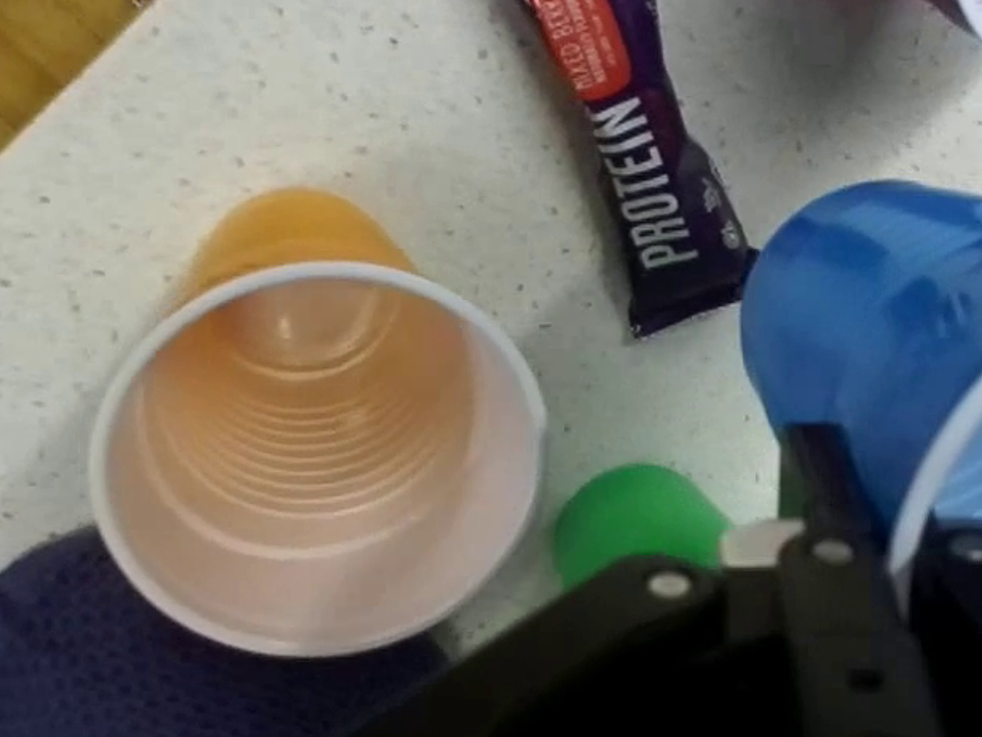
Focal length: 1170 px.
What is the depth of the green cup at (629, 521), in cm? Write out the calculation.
True span ~ 5.8 cm
Edges: (552, 533), (718, 508)
Apparent span = sqrt((718 - 552)**2 + (533 - 508)**2) = 168 px
Depth = focal length * true span / apparent span = 1170 * 5.8 / 168 = 40.4 cm
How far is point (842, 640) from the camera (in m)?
0.106
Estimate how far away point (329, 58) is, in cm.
32.1
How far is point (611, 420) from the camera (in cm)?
39.6
